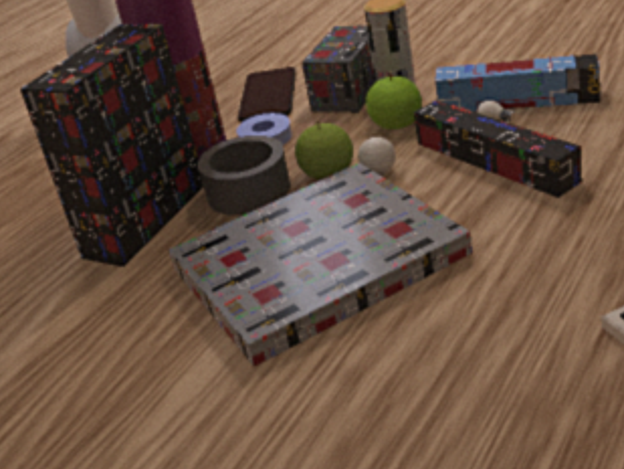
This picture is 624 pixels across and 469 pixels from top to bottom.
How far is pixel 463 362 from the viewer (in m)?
0.695

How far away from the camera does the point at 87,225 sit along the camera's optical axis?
34.35 inches

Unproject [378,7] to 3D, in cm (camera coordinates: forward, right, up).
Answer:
(103.3, 8.4, 28.6)

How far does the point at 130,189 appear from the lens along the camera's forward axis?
87.7 centimetres

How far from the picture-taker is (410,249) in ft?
2.578

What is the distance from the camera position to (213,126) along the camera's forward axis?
39.27 inches

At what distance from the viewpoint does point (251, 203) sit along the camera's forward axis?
0.927 m

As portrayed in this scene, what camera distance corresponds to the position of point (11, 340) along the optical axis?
2.666 ft

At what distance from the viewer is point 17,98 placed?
1.369m

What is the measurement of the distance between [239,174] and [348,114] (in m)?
0.245

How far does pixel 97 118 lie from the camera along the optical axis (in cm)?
81.5

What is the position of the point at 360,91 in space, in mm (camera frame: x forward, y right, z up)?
(1094, 64, 189)

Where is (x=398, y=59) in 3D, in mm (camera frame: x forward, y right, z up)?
(1065, 112, 225)
